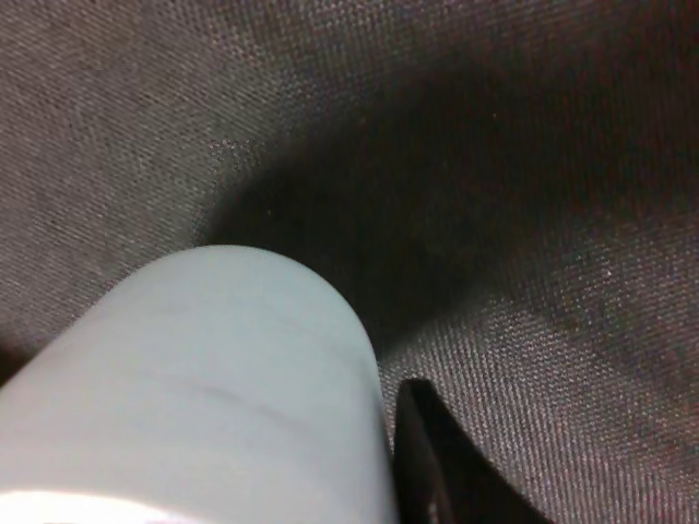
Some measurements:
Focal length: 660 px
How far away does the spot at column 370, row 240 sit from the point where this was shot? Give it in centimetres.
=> 17.8 cm
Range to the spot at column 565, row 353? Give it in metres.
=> 0.188 m
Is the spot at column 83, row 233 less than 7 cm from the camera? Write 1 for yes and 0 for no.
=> 0
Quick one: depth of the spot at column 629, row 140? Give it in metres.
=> 0.168 m
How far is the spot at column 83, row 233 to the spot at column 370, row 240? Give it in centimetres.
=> 7.7 cm
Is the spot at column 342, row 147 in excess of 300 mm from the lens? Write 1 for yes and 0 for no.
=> 0
